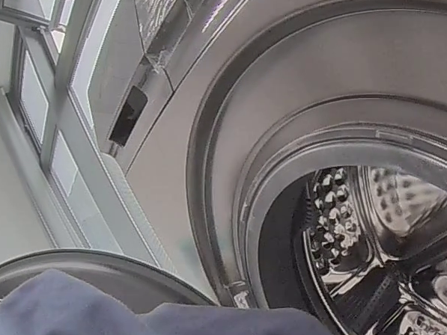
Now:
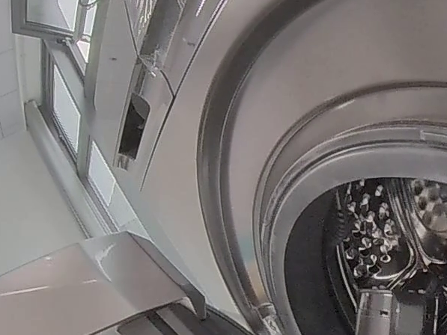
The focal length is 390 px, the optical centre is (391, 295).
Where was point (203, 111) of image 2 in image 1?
[199, 108]
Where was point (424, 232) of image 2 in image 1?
[383, 230]
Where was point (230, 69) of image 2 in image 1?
[227, 74]
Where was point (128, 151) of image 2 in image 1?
[118, 139]
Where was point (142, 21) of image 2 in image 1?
[152, 25]
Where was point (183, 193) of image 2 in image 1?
[169, 179]
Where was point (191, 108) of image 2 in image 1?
[188, 104]
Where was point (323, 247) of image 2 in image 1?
[292, 236]
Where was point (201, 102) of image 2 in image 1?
[198, 99]
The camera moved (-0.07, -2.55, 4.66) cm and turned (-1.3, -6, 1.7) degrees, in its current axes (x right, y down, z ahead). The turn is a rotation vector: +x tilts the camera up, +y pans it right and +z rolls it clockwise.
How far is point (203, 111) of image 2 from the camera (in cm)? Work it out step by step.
In image 1: (199, 108)
Lens distortion: too large to triangulate
Estimated depth ≈ 21.8 cm
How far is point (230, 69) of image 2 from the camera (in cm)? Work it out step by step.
In image 1: (227, 74)
Lens distortion: too large to triangulate
Estimated depth ≈ 18.5 cm
